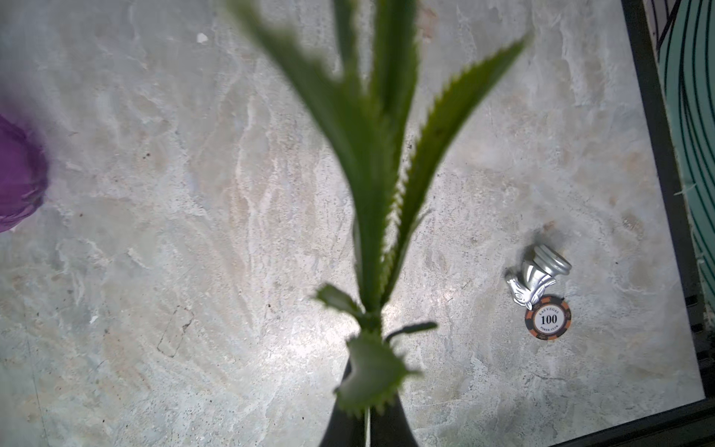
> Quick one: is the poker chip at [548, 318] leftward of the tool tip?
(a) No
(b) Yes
a
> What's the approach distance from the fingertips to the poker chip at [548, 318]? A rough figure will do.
4 inches
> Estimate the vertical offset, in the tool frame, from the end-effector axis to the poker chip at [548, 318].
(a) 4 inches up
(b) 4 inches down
b
